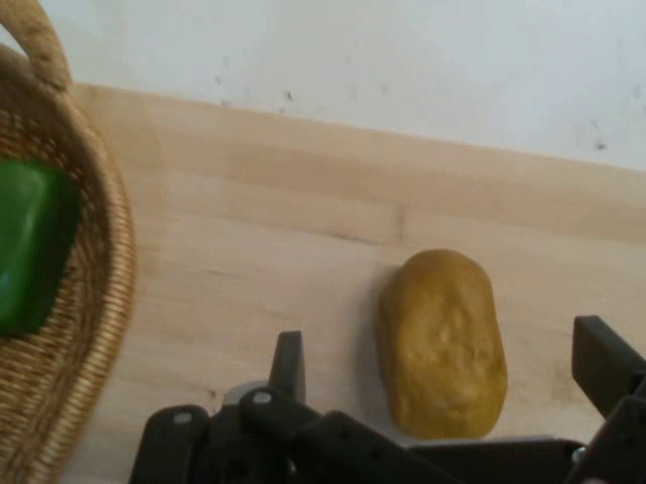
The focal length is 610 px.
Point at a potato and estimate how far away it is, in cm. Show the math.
Location: (442, 342)
Opposite edges: (378, 358), (500, 335)
Size in pixels = √((500 - 378)² + (358 - 335)²) = 124 px
Physical size ≈ 5.8 cm
Distance from the camera = focal length × physical size / size in pixels = 610 × 5.8 / 124 = 28.5 cm
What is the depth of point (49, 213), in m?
0.286
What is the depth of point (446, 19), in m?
0.402
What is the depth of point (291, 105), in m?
0.383
